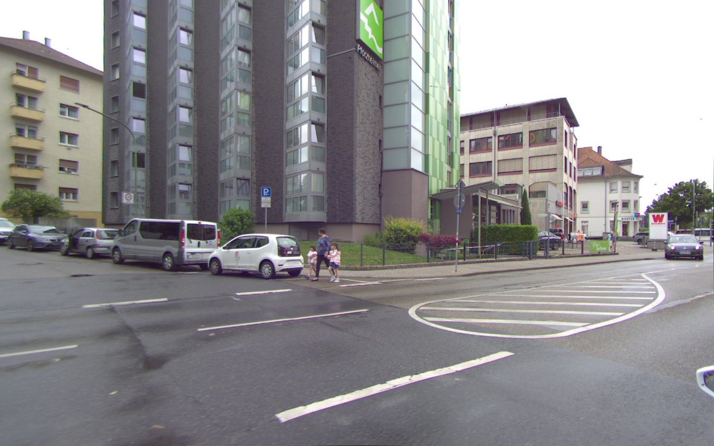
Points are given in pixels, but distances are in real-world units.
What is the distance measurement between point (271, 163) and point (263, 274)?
11683mm

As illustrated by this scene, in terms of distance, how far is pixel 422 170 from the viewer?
2345 centimetres

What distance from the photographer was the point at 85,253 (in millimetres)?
17109

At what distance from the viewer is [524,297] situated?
8.03 meters

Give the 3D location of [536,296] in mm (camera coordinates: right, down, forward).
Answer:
(3912, 1510, 8119)

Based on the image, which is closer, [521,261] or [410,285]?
[410,285]

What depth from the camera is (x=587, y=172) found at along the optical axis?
225 ft

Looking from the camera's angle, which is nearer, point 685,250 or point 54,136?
point 685,250

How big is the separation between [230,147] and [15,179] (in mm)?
26882

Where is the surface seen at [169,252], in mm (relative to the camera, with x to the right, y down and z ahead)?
(-7195, 959, 13868)

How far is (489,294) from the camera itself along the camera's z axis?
8.50 meters

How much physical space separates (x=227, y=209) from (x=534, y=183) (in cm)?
3726

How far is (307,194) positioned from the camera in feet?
65.4

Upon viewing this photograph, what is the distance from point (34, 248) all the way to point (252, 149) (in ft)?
41.6

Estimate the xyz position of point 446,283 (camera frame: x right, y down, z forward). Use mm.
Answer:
(2453, 1575, 10335)

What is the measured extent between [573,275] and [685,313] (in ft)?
18.5

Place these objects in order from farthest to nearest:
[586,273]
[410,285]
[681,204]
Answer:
[681,204] > [586,273] > [410,285]

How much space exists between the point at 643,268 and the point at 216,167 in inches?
943

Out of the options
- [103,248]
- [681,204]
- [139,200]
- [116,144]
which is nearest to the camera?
[103,248]

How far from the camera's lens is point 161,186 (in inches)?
1092

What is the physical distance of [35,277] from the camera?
1089cm

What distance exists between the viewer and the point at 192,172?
26.0 metres
